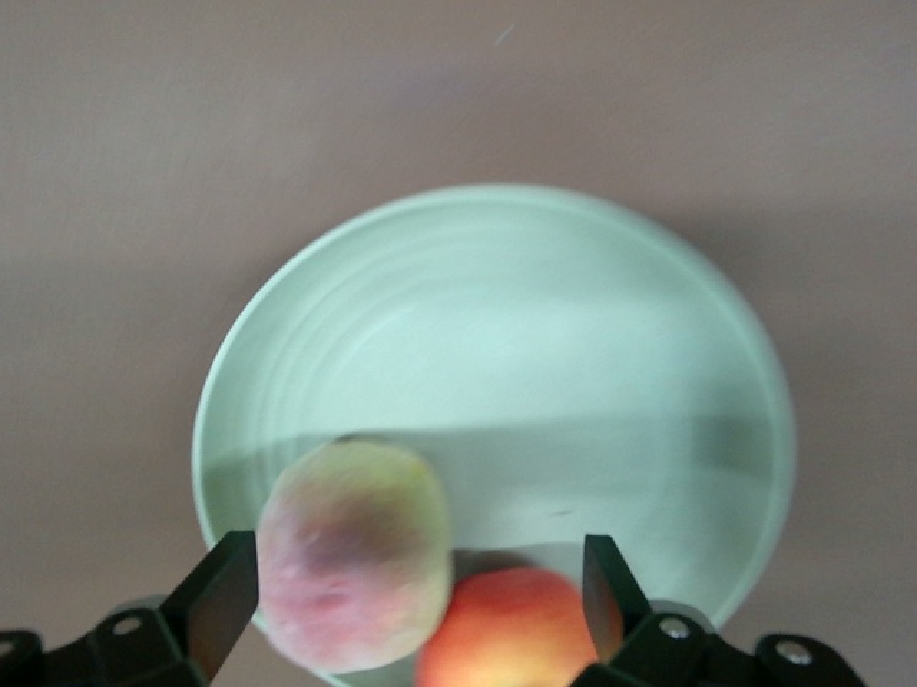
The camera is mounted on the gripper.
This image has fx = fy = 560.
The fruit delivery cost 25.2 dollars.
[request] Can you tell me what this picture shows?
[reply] A black gripper reaches over a pale green plate with two round, fruit-like objects near its edge, on a plain brownish surface.
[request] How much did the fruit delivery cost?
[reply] 25.2 dollars
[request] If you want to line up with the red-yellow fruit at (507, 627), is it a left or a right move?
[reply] right
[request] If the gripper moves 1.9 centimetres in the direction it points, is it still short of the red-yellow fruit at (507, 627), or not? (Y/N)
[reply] Y
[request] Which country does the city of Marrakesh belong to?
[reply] Marrakesh is in Morocco.
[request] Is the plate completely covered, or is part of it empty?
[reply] Part of it is empty
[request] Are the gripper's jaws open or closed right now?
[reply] Open
